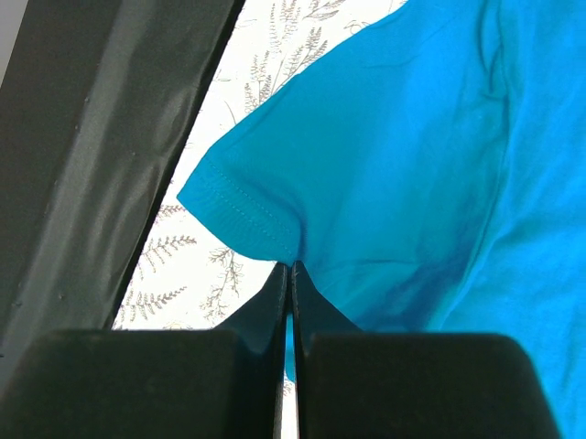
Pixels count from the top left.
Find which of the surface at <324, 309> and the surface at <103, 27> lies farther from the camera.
the surface at <103, 27>

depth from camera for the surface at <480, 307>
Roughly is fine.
19 cm

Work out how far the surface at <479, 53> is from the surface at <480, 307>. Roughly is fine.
13 cm

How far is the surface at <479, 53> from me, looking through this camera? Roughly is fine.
18 cm

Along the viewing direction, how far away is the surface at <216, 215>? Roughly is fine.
14 cm

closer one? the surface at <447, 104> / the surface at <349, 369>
the surface at <349, 369>

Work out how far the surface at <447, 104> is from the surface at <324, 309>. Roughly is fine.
14 cm

